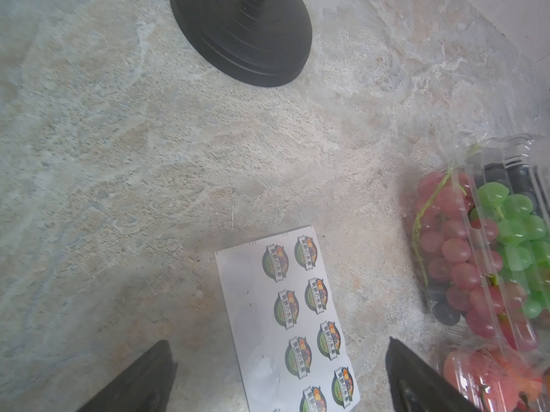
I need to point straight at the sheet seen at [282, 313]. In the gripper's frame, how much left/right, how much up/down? right: 0.1 cm / down: 3.0 cm
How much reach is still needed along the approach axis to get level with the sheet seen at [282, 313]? 4.2 cm
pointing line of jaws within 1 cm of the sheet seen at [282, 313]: no
